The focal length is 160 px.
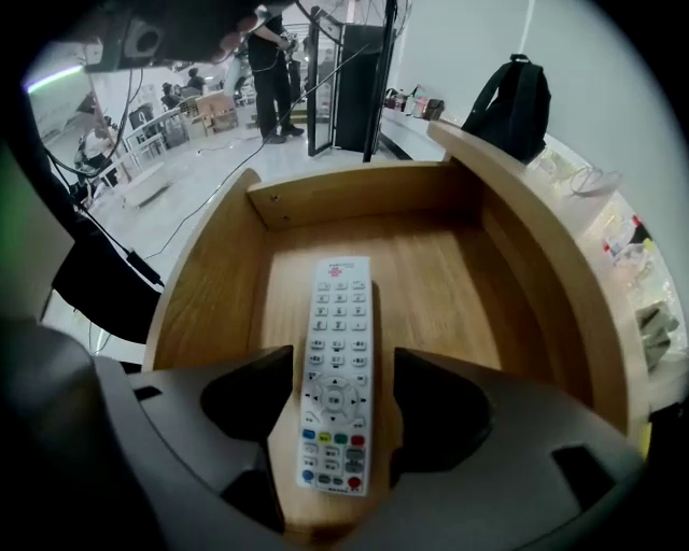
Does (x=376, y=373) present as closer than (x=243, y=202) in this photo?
Yes

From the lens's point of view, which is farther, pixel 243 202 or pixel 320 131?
pixel 320 131

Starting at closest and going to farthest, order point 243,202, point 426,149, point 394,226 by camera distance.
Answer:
point 243,202, point 394,226, point 426,149

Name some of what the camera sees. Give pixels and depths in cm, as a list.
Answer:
- open wooden drawer (206, 279): 10.3 cm
- white remote control (336, 366): 10.3 cm

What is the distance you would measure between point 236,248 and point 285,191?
0.272ft

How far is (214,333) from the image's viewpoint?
10.1 cm

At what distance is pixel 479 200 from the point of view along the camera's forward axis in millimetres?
169

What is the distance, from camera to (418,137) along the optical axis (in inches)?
37.15

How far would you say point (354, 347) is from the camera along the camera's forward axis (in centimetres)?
10.8

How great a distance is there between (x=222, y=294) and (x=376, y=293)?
0.136m

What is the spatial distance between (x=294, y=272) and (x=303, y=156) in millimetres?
1391

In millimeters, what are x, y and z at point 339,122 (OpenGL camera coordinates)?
(-14, 1252, -1096)

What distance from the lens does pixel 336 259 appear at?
0.149 meters

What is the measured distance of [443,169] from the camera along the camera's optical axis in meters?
0.153

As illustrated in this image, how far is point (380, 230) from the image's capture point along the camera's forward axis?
19.1 centimetres

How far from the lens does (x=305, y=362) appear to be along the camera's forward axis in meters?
0.107

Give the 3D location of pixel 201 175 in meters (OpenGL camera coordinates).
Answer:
(-1.499, 1.013, -1.281)

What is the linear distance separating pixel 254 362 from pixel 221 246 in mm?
110
